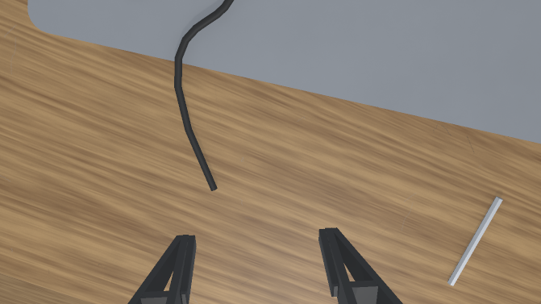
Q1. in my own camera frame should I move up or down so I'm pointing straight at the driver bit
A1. down

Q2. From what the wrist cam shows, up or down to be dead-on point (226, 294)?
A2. down

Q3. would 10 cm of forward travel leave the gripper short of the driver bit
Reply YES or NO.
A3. YES

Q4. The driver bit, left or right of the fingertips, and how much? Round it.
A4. right by 17 cm

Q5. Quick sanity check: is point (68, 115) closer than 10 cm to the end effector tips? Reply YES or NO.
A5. NO

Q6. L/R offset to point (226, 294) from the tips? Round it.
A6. left by 2 cm

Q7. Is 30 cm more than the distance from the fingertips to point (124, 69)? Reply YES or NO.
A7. YES

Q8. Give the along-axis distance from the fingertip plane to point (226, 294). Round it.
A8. 16 cm

